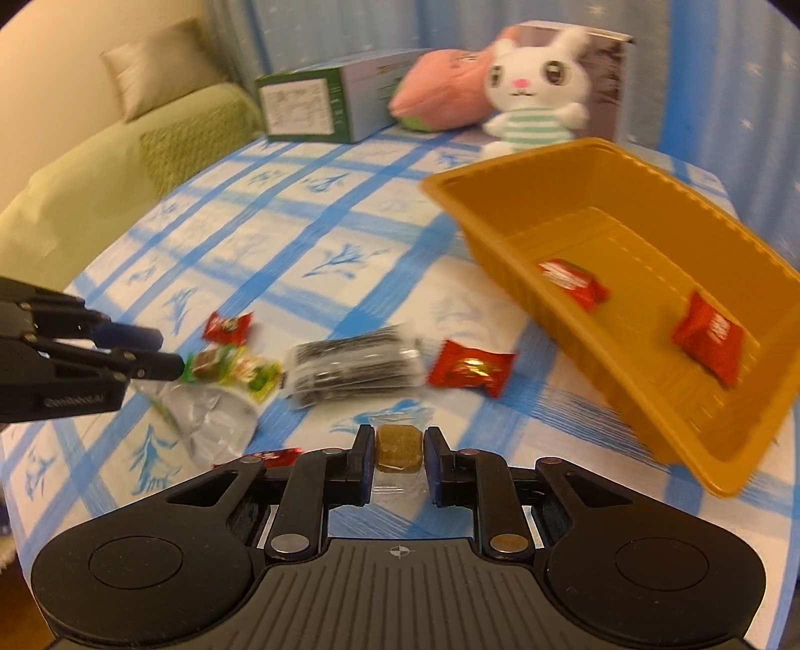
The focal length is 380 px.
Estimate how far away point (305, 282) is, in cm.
30.4
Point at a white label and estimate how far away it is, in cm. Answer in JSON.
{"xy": [295, 107], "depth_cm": 49.2}
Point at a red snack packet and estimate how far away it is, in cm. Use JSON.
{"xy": [459, 366], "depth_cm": 21.5}
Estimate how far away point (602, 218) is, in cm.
30.8
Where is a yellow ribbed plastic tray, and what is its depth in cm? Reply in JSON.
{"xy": [584, 201], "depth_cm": 31.5}
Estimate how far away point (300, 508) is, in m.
0.07
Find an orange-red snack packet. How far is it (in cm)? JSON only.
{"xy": [576, 280], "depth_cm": 20.9}
